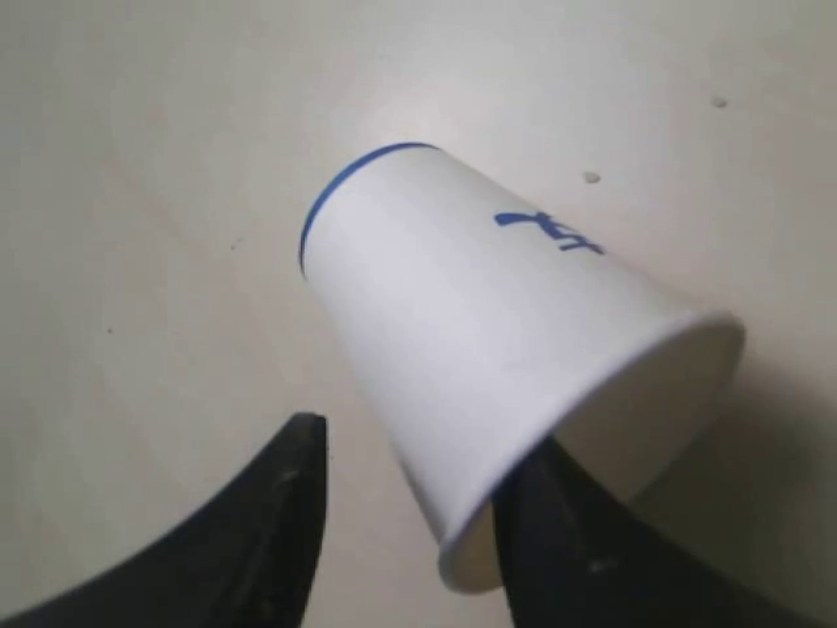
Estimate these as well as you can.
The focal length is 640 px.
[request] Tell me whether the white paper cup at pixel 495,332 is left or right of the end effector.
A. left
B. right
[reply] B
[request] In the image, to point at the white paper cup at pixel 495,332, up or down for the end effector?
A. down
B. up
[reply] B
[request] Estimate the distance from the camera to the white paper cup at pixel 495,332.
A. 0.053 metres
B. 0.104 metres
[reply] B
